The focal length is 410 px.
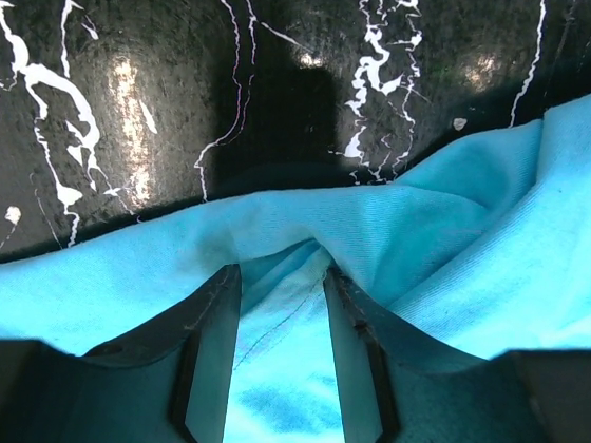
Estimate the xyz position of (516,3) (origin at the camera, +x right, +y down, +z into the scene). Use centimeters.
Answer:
(6.7, -6.6, 12.5)

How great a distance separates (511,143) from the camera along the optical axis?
0.133m

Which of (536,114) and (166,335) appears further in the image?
(536,114)

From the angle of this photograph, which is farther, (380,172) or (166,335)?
(380,172)

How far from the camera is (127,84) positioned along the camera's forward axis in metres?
0.123

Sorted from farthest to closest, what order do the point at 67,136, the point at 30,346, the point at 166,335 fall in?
1. the point at 67,136
2. the point at 166,335
3. the point at 30,346

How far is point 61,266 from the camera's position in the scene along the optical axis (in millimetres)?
141

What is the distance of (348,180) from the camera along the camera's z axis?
0.476ft

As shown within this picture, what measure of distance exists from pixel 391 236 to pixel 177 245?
2.86 inches

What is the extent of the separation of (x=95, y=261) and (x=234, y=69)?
8.1 cm

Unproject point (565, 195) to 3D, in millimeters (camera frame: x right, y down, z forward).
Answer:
(82, -8, 126)

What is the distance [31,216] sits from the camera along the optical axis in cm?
13.9

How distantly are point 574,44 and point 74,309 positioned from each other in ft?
0.631

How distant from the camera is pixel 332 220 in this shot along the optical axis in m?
0.136

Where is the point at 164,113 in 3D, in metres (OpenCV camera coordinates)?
(-0.041, -0.034, 0.128)

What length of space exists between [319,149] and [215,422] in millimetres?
88

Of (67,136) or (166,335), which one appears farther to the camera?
(67,136)

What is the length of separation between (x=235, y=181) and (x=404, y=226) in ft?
0.194

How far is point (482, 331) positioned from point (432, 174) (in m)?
0.059

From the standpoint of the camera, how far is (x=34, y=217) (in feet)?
0.456

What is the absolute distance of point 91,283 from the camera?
5.66 inches

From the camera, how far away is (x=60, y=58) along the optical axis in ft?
0.388

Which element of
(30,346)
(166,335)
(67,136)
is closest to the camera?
(30,346)
